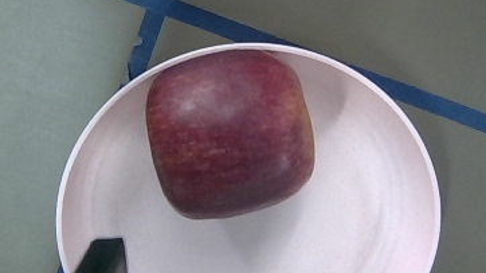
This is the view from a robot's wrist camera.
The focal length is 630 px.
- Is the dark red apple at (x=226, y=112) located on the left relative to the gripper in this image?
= Yes
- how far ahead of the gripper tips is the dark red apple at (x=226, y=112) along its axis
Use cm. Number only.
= 9.9
